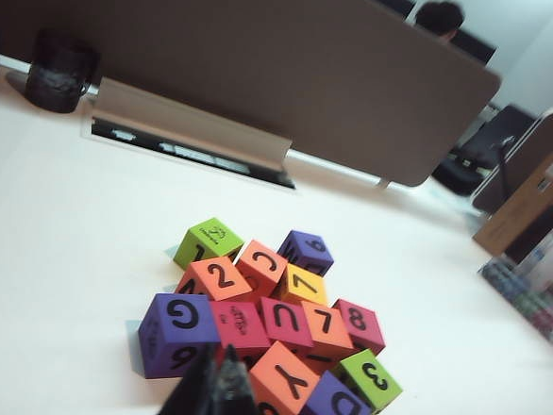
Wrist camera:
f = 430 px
Operator: What forward distance along the gripper's pointing direction separates the fingertips from the orange block @ (214, 277)?
A. 0.148 m
B. 0.267 m
Robot: B
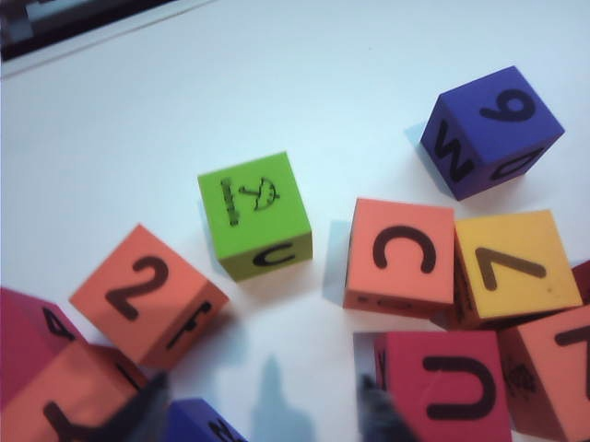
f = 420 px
Operator: What forward distance along the gripper's pointing direction separates the fingertips from the orange block @ (144, 298)?
A. 0.061 m
B. 0.097 m
Robot: B
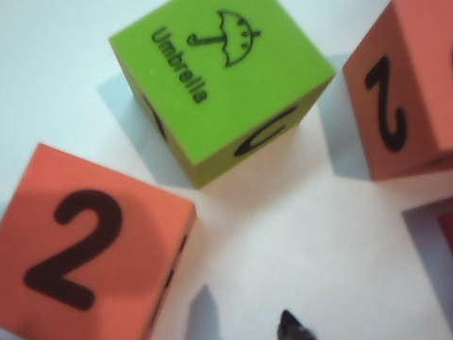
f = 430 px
Operator: What forward distance along the gripper's pointing direction separates the fingertips from the orange block @ (73, 274)?
A. 0.044 m
B. 0.021 m
Robot: B
